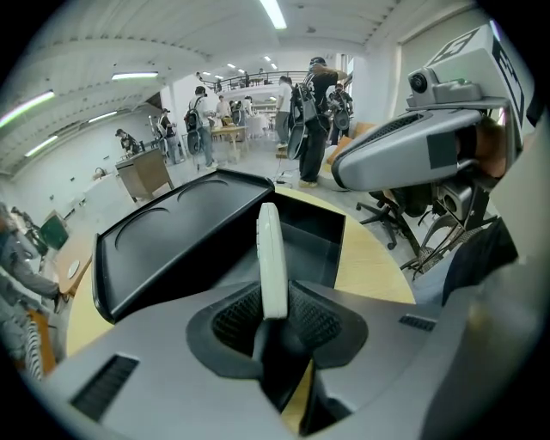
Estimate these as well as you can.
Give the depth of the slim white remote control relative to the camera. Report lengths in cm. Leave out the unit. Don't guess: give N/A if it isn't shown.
10.5
